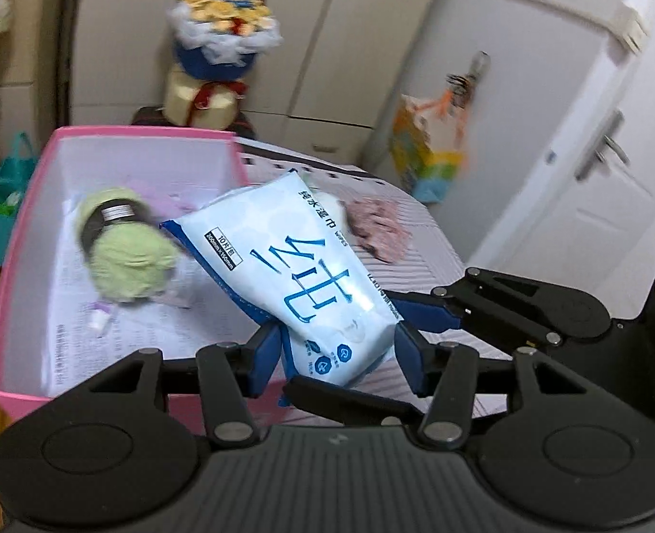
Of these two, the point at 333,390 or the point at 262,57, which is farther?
the point at 262,57

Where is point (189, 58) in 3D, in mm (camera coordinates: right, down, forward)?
(-296, -434, 625)

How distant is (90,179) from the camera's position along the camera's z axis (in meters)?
0.332

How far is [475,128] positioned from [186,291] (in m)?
0.829

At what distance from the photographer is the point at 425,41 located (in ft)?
3.280

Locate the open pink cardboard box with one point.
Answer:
(20, 246)

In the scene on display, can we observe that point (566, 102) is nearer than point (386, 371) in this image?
No

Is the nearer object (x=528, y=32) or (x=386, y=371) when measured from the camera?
(x=386, y=371)

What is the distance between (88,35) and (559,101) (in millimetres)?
1161

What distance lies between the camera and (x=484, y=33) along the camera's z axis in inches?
30.45

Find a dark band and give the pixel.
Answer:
(100, 225)

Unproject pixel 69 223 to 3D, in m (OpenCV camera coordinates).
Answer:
(-0.296, -0.044, 0.329)

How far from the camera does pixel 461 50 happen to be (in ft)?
2.821

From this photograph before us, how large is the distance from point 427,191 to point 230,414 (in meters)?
0.945

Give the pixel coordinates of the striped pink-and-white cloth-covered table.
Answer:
[408,231]

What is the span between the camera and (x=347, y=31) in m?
0.915

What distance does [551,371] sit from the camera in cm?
7.7

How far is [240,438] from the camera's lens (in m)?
0.060

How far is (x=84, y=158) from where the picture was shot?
310mm

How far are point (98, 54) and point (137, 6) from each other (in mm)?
166
